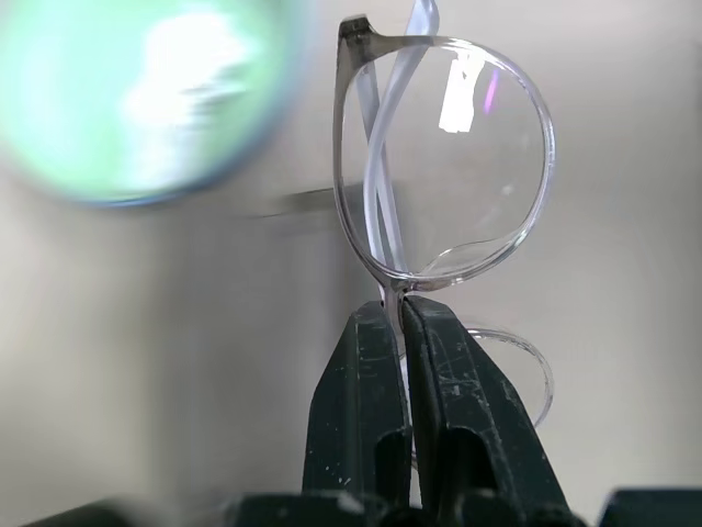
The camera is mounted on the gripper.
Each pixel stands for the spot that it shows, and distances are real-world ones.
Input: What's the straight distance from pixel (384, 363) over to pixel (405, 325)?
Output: They're about 2.0 cm apart.
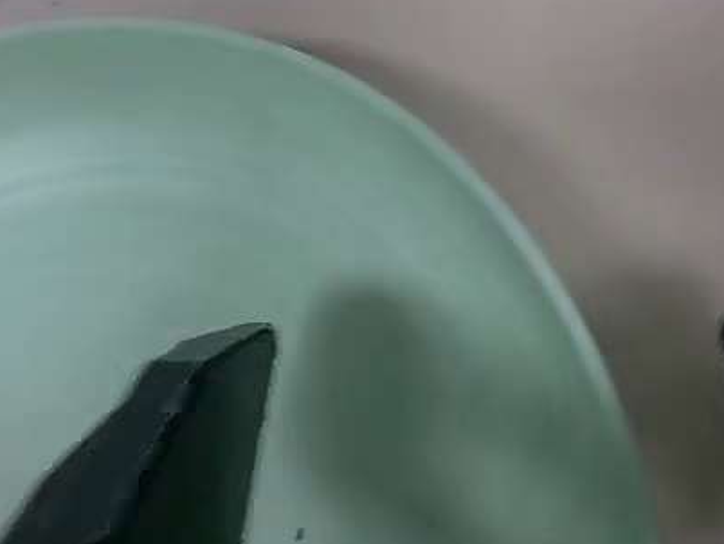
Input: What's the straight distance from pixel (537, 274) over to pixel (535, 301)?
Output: They're about 0.4 cm apart.
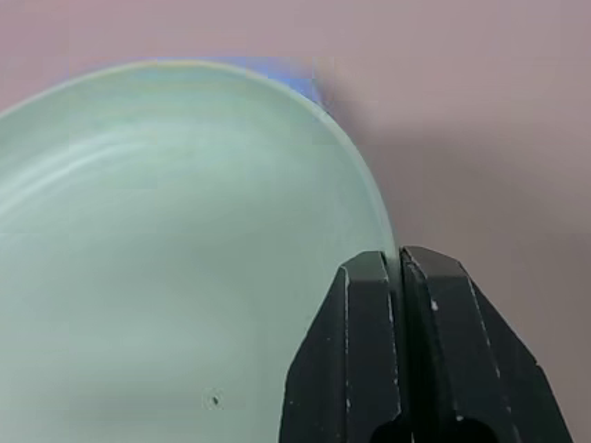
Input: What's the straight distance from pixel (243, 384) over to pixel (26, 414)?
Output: They're about 6.4 cm apart.
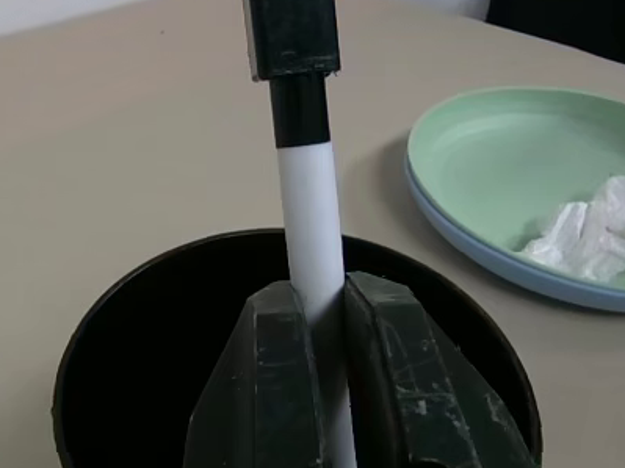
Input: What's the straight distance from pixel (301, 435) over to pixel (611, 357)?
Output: They're about 24.1 cm apart.
